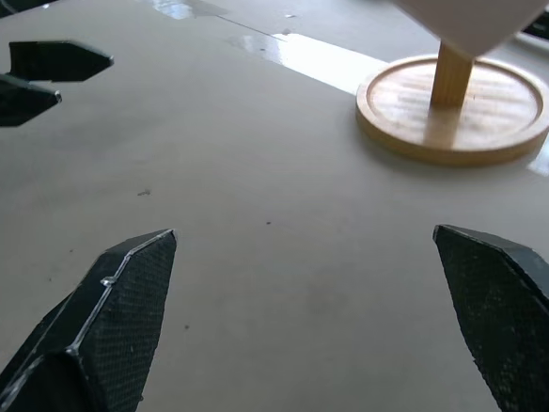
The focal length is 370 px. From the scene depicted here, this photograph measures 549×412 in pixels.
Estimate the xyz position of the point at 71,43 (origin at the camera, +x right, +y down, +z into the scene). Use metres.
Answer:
(-0.144, -0.116, 0.256)

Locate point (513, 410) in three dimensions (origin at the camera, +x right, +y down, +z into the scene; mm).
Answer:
(44, 38, 69)

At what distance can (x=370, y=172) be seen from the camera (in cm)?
22.6

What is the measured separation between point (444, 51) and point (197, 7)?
1.212 feet

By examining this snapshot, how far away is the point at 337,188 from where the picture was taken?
22.1 centimetres

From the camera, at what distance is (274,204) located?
0.721 feet

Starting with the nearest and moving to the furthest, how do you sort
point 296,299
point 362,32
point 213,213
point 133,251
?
point 133,251 < point 296,299 < point 213,213 < point 362,32

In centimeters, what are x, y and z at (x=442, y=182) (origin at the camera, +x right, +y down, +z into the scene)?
(9.6, -1.3, 21.2)

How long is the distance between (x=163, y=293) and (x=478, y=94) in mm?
254

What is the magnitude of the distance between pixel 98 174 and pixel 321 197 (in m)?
0.159

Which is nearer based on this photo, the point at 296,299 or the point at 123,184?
the point at 296,299

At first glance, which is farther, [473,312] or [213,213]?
[213,213]

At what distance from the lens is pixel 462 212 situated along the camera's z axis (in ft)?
0.643

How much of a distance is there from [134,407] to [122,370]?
0.010 m

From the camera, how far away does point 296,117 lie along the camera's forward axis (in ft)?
0.897

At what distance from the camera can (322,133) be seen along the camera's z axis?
0.258 m

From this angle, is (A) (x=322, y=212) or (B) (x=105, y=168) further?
(B) (x=105, y=168)

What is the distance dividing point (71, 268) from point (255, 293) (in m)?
0.108

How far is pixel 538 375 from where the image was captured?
6.4 cm

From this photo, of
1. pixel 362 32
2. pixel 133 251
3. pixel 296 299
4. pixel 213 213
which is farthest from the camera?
pixel 362 32

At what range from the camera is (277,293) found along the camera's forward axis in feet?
0.586

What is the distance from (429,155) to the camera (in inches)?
8.76

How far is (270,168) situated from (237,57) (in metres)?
0.173
